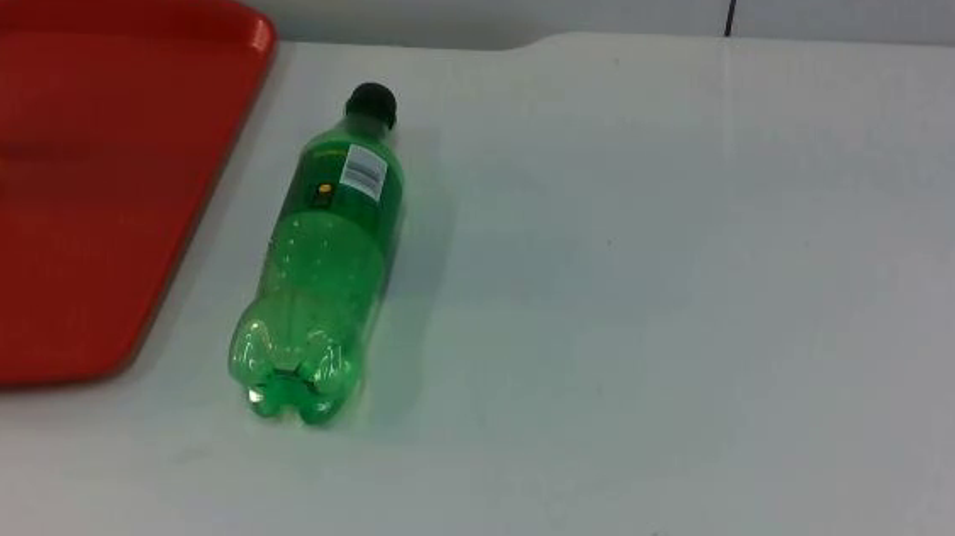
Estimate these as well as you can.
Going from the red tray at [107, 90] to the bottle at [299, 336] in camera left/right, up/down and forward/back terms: 15.5 cm right, 18.2 cm down and 21.9 cm back.
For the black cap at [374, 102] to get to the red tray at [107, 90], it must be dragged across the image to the left.
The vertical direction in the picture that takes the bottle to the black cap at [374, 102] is up.
